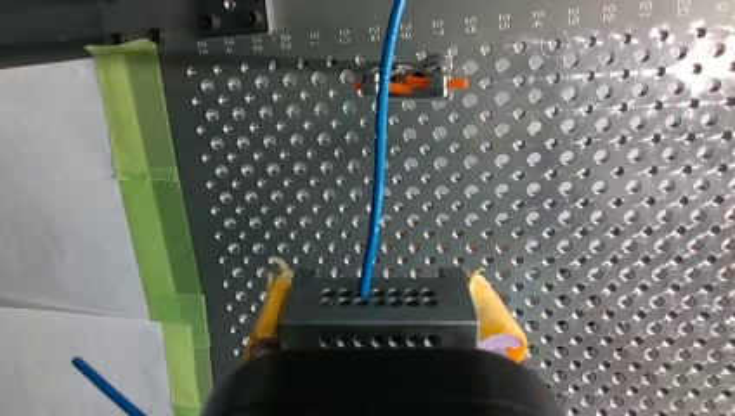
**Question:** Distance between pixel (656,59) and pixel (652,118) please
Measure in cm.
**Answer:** About 3.5 cm

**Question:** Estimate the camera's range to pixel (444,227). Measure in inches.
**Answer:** About 14.3 in

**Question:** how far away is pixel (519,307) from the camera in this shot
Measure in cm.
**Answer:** About 37.2 cm

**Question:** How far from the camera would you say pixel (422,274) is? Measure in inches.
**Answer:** About 14.9 in

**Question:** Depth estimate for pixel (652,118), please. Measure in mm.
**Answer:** About 320 mm

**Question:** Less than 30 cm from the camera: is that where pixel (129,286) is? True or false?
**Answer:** False

